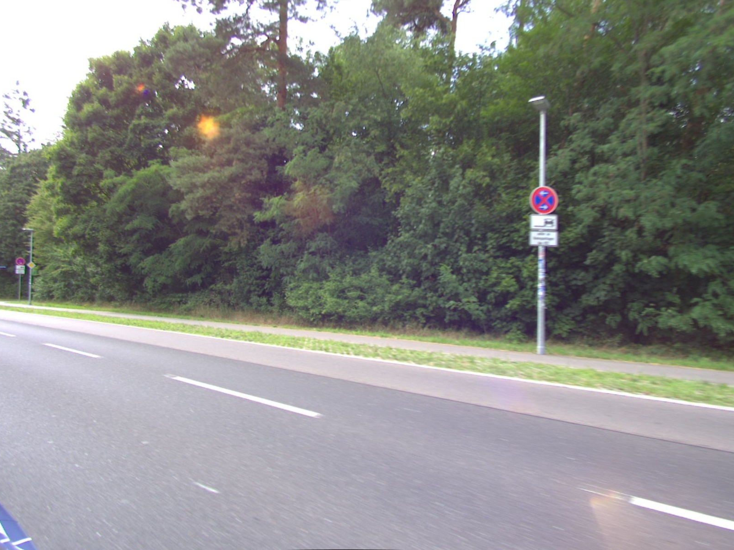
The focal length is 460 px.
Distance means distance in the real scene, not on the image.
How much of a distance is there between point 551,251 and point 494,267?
162cm

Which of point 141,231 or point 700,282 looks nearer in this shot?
point 700,282

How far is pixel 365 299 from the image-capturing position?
17.9m

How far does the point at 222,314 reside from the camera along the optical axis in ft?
68.5

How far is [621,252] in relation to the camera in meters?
12.0

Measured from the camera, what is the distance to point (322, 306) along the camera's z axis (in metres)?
16.8

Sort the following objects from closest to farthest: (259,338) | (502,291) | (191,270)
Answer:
(259,338) → (502,291) → (191,270)

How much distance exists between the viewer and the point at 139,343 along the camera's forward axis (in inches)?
417

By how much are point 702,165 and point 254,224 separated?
16313 mm

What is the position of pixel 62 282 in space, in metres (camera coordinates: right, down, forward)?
(-23.32, 0.55, 34.04)

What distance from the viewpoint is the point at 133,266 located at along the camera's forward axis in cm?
2479

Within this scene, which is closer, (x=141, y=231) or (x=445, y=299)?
(x=445, y=299)

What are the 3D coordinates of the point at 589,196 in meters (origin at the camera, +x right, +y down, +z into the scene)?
(6.10, -2.10, 12.81)

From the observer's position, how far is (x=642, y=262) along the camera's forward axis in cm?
1187

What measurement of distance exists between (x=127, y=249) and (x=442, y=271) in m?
18.6

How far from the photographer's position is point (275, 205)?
1693 centimetres

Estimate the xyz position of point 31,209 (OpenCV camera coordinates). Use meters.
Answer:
(-29.60, -5.58, 39.11)

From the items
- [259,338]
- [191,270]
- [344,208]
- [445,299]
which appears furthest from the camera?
[191,270]

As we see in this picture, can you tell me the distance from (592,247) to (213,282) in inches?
731

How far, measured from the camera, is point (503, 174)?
14544 millimetres

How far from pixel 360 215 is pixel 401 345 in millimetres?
9270

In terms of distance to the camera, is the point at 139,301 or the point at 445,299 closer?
the point at 445,299

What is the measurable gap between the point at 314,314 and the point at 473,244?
602cm
